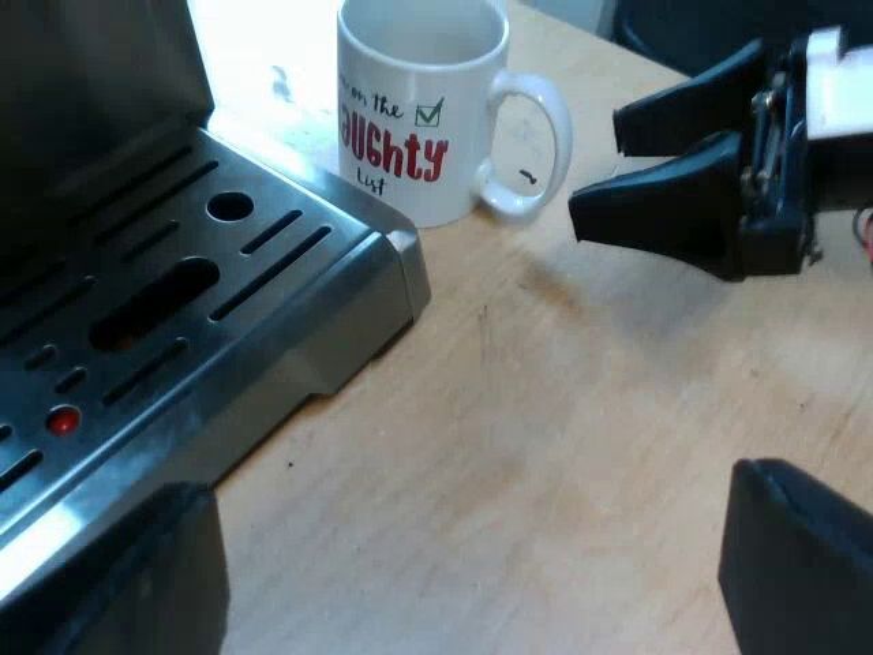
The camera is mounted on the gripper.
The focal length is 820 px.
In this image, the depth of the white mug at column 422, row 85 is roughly 36.3 cm.
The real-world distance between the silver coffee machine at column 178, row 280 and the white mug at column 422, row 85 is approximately 13.6 cm.
